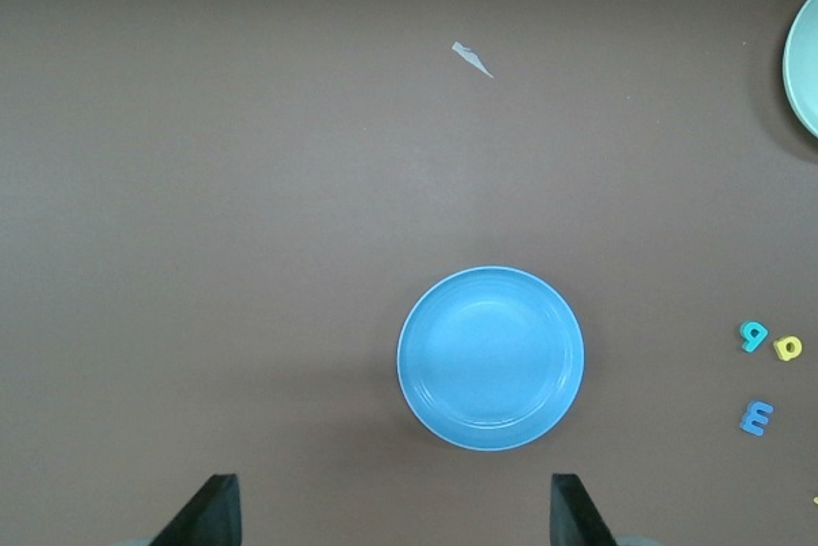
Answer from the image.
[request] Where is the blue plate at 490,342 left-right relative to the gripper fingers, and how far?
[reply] right by 7.5 centimetres
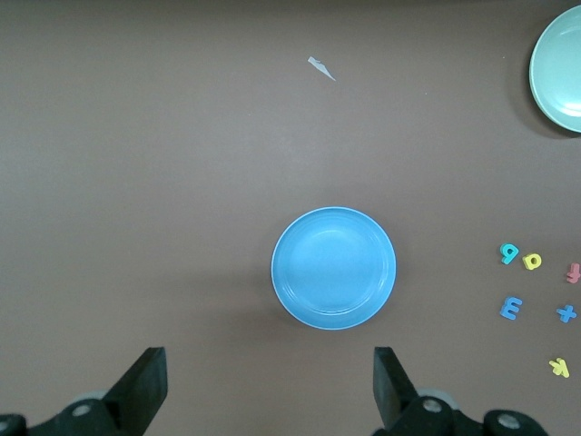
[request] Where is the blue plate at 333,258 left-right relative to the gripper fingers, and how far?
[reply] right by 7.5 centimetres
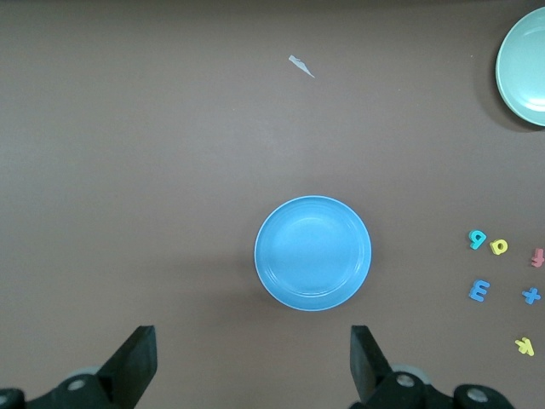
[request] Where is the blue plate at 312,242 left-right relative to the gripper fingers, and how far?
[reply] right by 7.5 centimetres
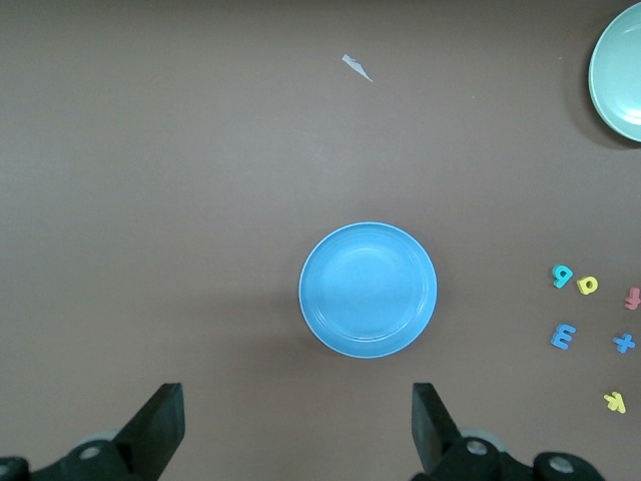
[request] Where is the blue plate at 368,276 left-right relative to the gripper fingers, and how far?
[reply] right by 7.5 centimetres
